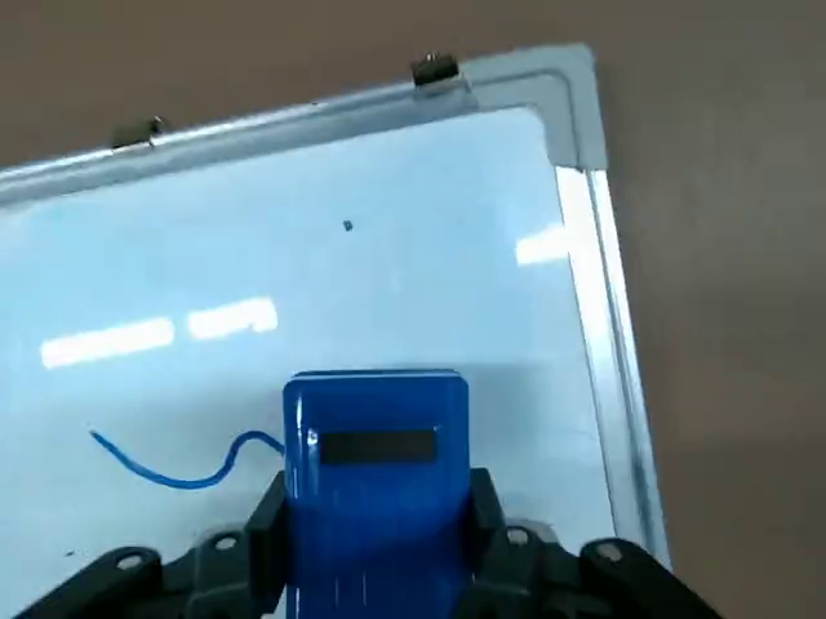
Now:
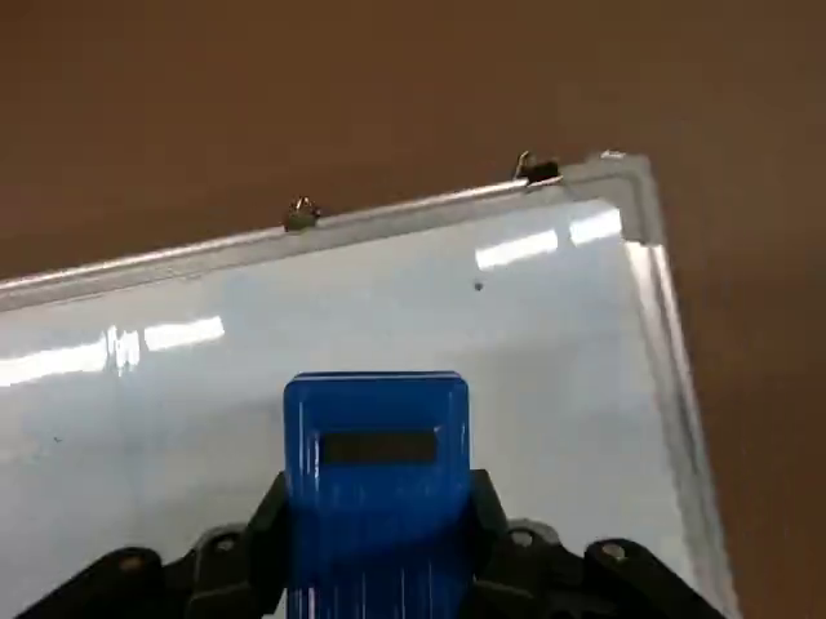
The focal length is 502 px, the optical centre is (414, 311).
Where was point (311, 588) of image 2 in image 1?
moved
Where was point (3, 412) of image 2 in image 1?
out of view
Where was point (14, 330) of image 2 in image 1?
out of view
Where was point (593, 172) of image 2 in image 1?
[509, 68]
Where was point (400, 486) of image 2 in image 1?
moved
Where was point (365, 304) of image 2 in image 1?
[211, 245]
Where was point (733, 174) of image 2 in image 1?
[726, 78]
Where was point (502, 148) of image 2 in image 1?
[402, 49]
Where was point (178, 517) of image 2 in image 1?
out of view
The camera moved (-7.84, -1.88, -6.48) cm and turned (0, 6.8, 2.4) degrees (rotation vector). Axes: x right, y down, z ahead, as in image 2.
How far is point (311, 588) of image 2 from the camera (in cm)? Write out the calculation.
Match in image 1: it moved, so can't triangulate
Estimated depth: about 13.0 cm
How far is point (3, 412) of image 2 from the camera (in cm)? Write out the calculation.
Match in image 1: out of view, so can't triangulate
Estimated depth: about 24.8 cm
